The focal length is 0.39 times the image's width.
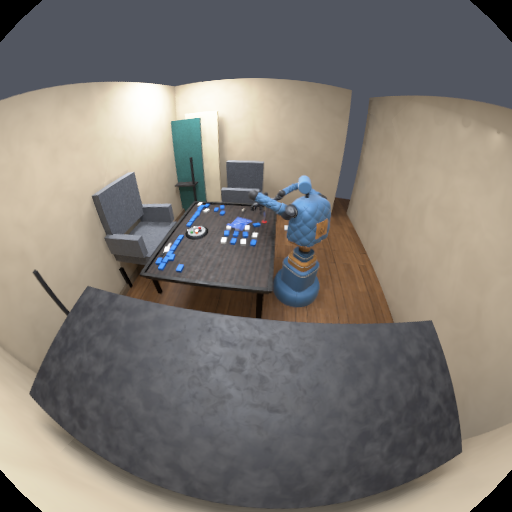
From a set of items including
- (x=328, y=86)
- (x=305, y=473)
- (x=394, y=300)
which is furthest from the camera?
(x=328, y=86)

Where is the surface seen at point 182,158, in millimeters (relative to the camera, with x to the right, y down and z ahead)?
(-1361, -1805, 3250)

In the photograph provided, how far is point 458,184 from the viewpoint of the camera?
105.3 centimetres

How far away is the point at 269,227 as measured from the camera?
2.229 m

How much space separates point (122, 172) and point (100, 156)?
0.445 metres

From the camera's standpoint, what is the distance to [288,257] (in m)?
2.123

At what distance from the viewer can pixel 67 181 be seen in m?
1.198

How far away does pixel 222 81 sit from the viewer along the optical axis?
2.474 meters

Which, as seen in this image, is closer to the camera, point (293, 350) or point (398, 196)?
point (293, 350)

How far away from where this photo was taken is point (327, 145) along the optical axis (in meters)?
3.051

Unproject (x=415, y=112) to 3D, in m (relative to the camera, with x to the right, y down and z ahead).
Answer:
(1.932, -1.738, 1.429)

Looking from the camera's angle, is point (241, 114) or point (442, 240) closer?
point (442, 240)

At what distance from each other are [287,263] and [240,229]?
0.624m

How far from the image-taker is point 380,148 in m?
2.476

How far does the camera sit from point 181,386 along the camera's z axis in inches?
16.60

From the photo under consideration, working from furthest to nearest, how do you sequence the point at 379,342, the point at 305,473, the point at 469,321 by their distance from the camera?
the point at 469,321 → the point at 379,342 → the point at 305,473

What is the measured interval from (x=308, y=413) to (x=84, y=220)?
2.348 metres

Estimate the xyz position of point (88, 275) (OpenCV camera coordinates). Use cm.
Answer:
(-181.8, 21.2, 164.3)

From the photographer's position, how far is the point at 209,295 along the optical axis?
2374 mm

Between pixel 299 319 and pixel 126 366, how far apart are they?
1.949 m

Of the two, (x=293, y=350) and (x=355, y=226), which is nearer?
(x=293, y=350)

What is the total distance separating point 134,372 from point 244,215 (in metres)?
2.174

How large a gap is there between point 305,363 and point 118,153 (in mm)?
2732
